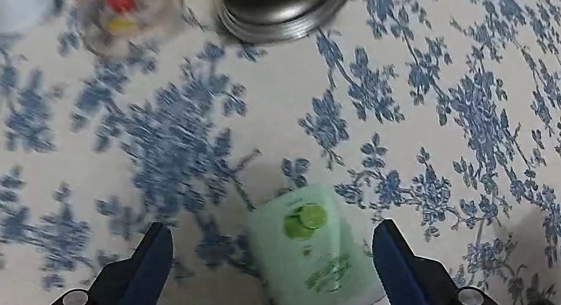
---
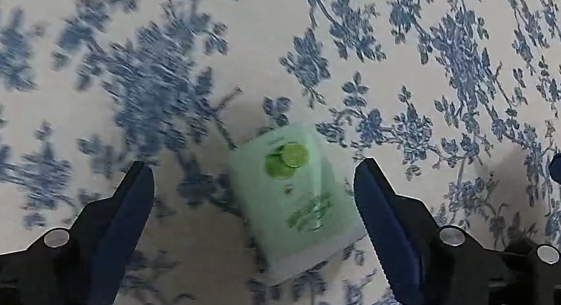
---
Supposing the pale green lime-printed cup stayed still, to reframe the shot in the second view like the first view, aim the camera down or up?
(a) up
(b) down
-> (a)
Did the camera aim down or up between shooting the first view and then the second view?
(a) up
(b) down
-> (b)
